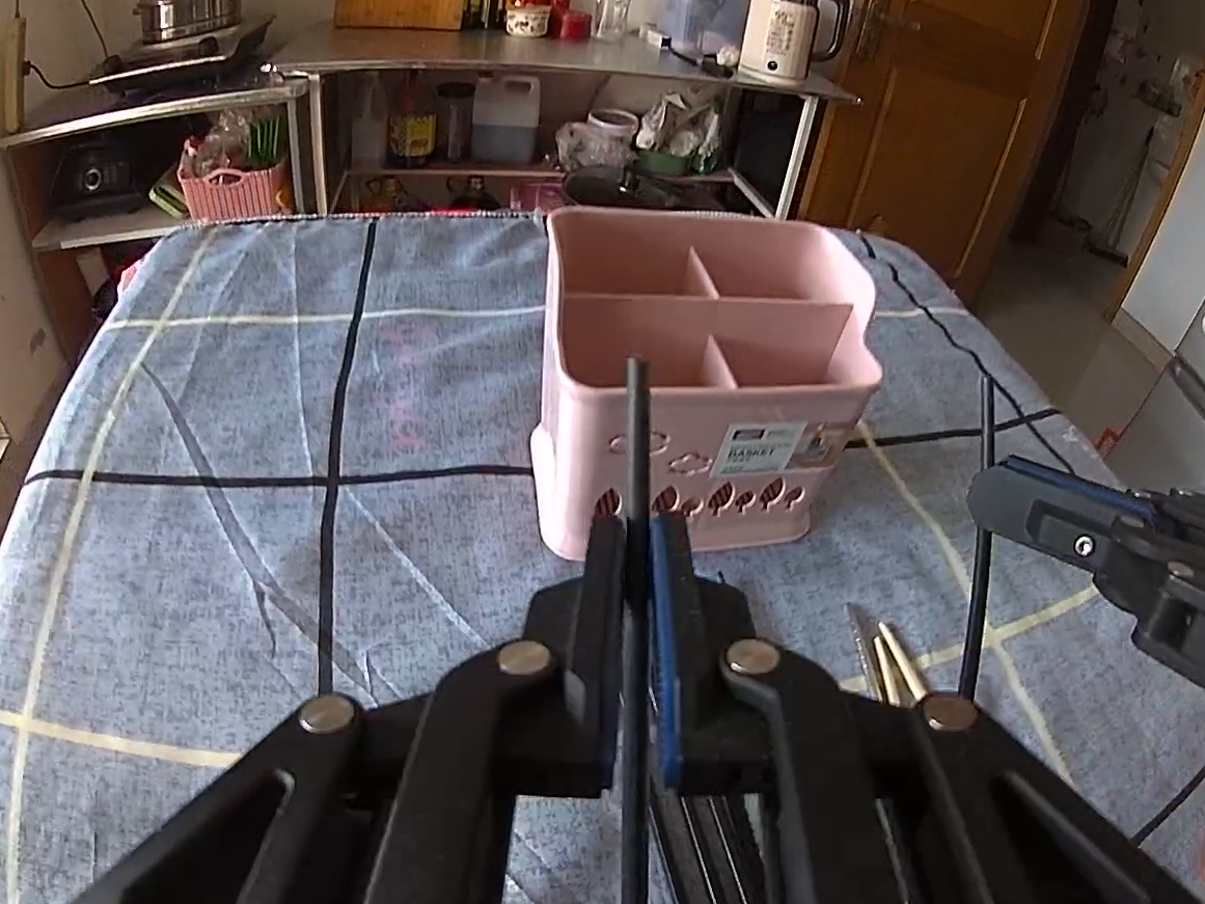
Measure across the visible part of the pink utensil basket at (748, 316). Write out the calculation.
True span ~ 17.0 cm
Opposite edges: (697, 550), (717, 216)
Span in pixels = sqrt((717 - 697)**2 + (550 - 216)**2) = 335 px
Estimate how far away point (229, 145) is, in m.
1.009
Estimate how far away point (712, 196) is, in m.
1.640
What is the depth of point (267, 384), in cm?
35.6
